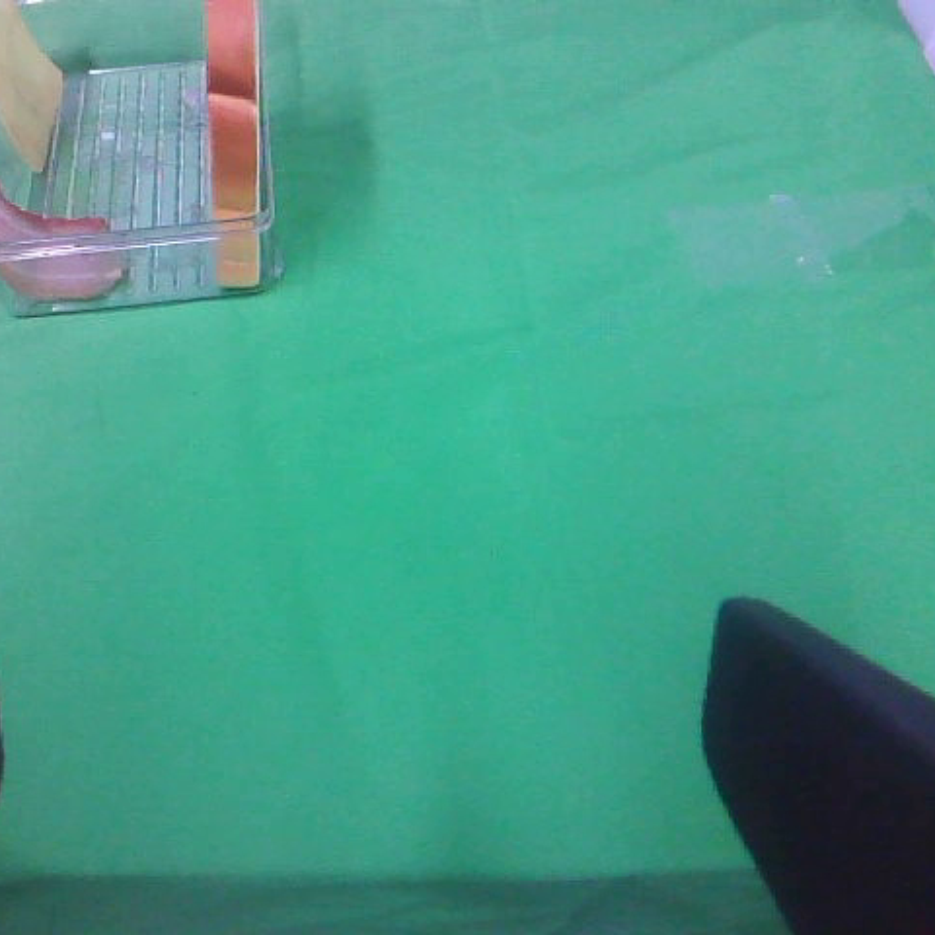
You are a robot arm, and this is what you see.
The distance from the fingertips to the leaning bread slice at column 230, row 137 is 28.6 cm.
